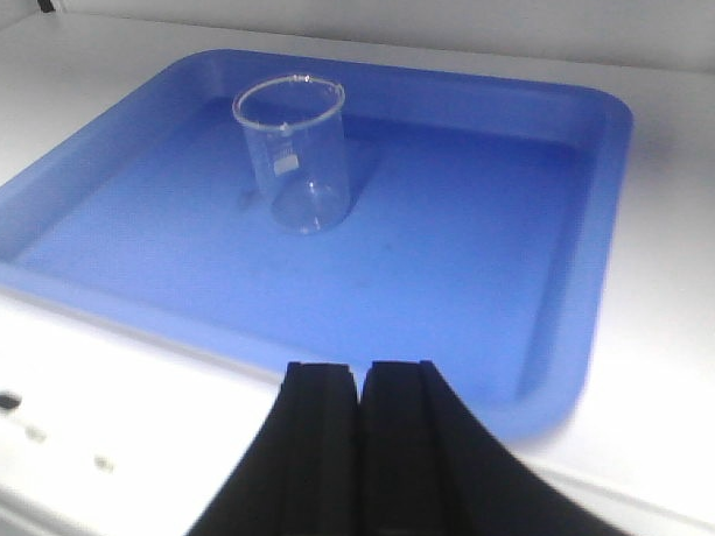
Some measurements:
[request] Work out how far point <358, 521> is from the camera's viewpoint.
[reply] 0.071 m
[request] I want to know how far the blue tray near <594, 166> is from the camera.
[reply] 0.316 m
[request] How much distance separates the camera from point <345, 410>?
[reply] 0.094 m
[request] Depth-wise, which is further back, point <240, 303> or point <140, 415>?
[reply] Point <240, 303>
[request] Find the distance between point <268, 118> and the camera.
[reply] 0.319 m
[request] distance from camera to point <467, 501>?
[reply] 0.069 m
